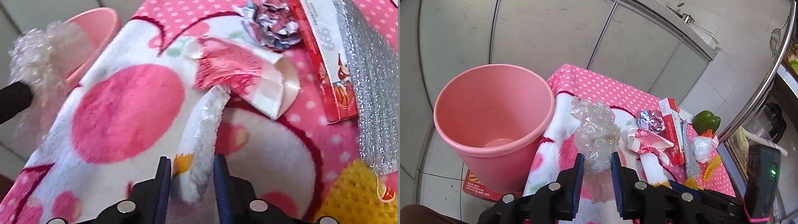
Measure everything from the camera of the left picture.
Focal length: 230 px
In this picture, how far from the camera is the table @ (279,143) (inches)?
5.7
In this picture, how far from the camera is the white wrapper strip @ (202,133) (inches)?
5.1
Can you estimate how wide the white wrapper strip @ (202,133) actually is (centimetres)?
2.0
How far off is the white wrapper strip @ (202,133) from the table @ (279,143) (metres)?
0.056
